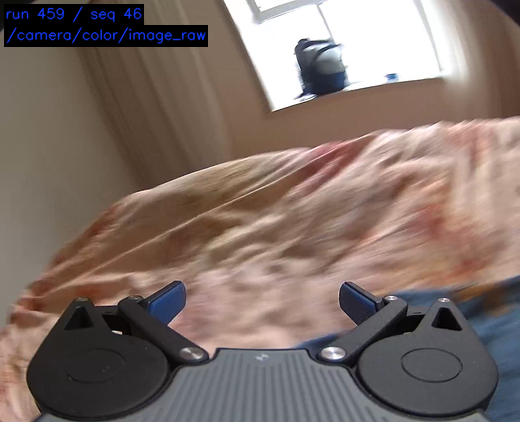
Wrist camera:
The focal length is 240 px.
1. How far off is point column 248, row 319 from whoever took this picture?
About 0.206 m
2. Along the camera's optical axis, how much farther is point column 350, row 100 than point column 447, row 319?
About 1.219 m
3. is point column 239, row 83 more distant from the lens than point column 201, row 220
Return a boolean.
True
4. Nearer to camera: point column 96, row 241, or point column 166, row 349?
Point column 166, row 349
